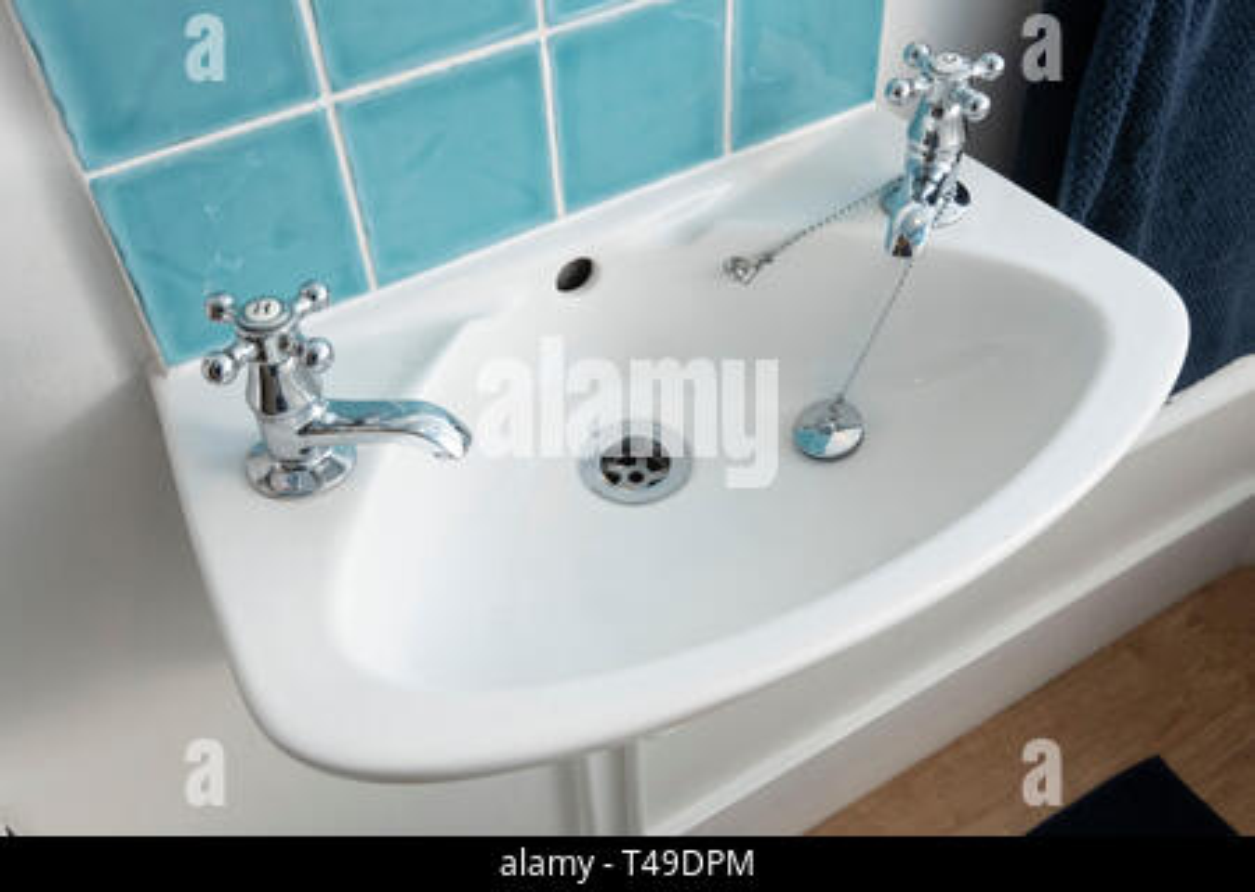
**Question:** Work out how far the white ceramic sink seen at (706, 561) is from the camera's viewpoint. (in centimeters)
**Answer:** ~90.5 centimeters

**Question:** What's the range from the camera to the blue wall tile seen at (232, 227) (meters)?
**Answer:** ~0.849 meters

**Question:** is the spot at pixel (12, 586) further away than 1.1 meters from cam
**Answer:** no

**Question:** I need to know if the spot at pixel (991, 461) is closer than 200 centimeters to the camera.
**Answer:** yes

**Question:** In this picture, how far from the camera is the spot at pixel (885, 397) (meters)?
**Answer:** ~0.962 meters

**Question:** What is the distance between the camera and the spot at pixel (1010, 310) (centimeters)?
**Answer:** ~91.9 centimeters

